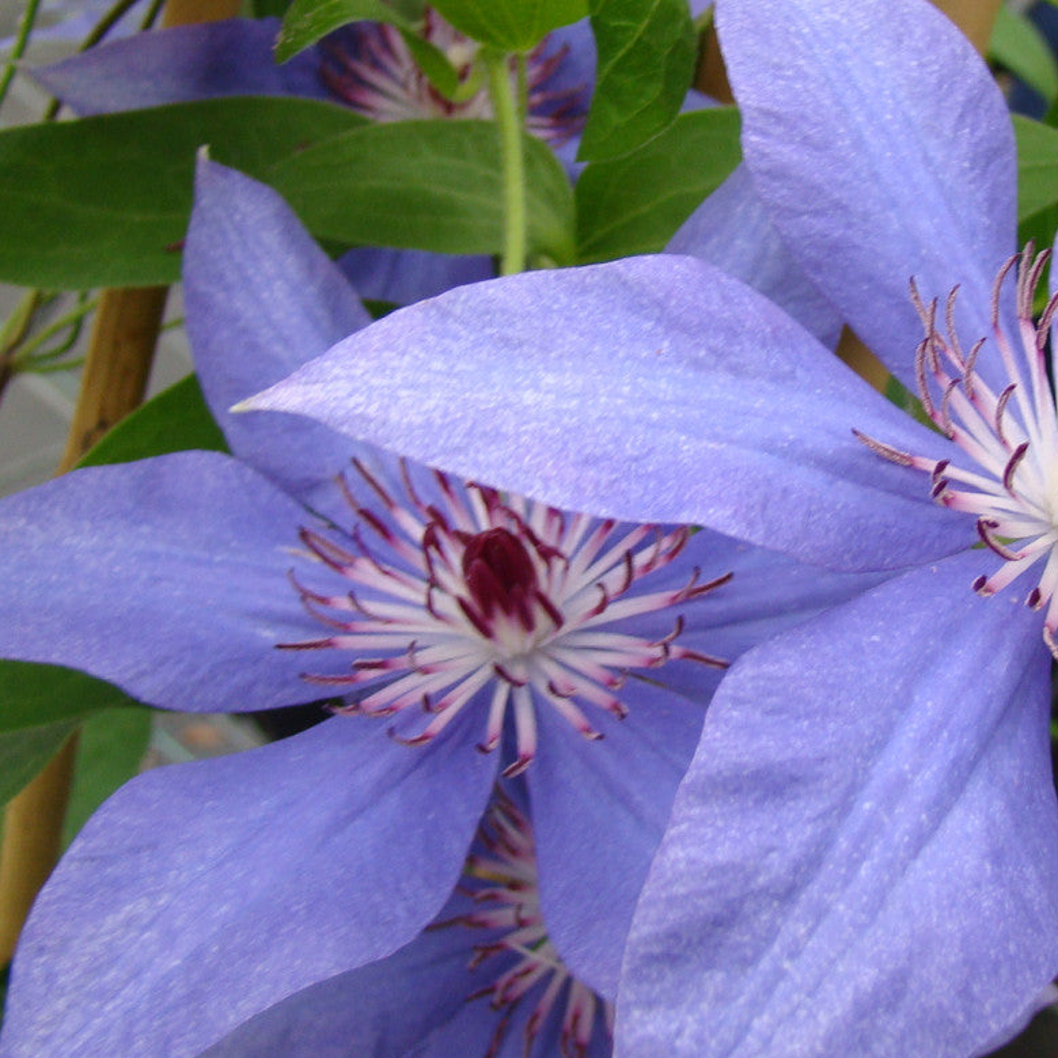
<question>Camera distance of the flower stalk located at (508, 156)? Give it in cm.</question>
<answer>25.1 cm.</answer>
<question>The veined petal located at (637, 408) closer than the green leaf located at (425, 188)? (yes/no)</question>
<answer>Yes.</answer>
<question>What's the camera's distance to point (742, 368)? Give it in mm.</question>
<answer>206 mm.</answer>
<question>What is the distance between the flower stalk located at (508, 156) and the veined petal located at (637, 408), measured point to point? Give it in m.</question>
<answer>0.068 m.</answer>
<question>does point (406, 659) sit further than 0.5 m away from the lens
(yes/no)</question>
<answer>No.</answer>
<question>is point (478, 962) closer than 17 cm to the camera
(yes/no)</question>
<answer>No.</answer>
